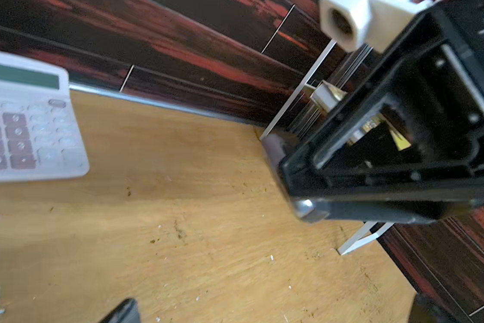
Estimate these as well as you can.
Input: How much left-right adjustment before the fingers are lined up with the white calculator at column 0, row 113? Give it in centimetres. Return JSON. Use signs: + is left.
Output: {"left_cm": 28.2}
Input: What is the remaining forward travel for the fingers to reach the white calculator at column 0, row 113? Give it in centimetres. Return JSON.
Output: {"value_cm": 22.0}
